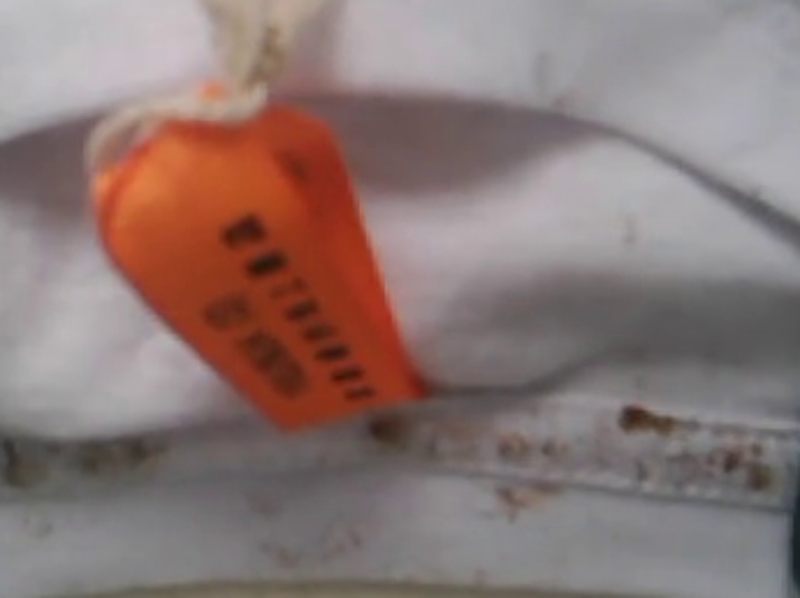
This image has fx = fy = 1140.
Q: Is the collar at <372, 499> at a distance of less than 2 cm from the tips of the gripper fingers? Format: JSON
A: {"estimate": true}
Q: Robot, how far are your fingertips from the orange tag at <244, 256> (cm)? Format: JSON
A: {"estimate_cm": 4.0}
